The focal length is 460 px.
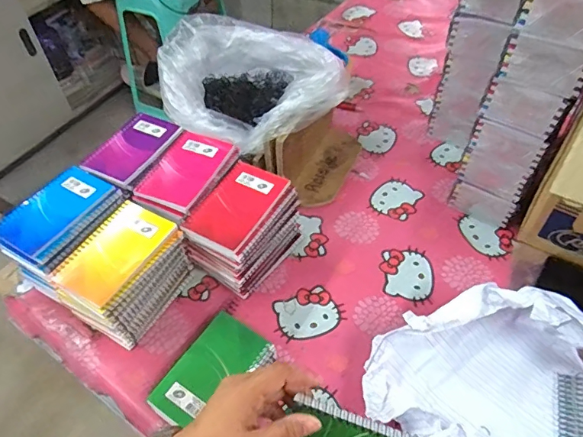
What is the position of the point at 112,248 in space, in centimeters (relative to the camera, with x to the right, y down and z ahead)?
(-21.6, 3.6, 54.9)

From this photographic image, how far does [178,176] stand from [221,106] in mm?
180

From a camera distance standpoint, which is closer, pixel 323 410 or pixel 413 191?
pixel 323 410

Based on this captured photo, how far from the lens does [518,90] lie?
544mm

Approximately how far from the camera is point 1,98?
65.30 inches

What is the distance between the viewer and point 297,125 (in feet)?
2.181

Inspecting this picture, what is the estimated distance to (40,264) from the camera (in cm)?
54.0

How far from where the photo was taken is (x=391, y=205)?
72.5 cm

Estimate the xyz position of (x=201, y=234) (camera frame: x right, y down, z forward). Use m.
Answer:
(-0.111, 0.020, 0.563)

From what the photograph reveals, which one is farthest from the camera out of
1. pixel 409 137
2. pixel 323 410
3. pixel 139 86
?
pixel 139 86

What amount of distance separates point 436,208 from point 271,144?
280 mm

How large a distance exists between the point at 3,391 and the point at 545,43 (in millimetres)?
1513

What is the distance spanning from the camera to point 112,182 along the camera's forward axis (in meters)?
0.613

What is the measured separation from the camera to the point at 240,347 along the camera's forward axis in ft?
1.860

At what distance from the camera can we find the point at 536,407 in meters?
0.520

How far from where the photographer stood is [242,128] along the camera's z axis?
68.7cm

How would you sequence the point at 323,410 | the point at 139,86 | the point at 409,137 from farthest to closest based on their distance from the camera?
the point at 139,86 > the point at 409,137 > the point at 323,410

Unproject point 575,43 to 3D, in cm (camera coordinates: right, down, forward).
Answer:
(29.8, -18.4, 47.7)

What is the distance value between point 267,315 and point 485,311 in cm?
26.9

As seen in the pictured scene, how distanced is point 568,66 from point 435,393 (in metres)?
0.395

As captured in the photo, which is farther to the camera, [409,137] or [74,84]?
[74,84]

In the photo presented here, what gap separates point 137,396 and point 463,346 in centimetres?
39.9

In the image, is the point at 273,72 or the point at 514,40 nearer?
the point at 514,40
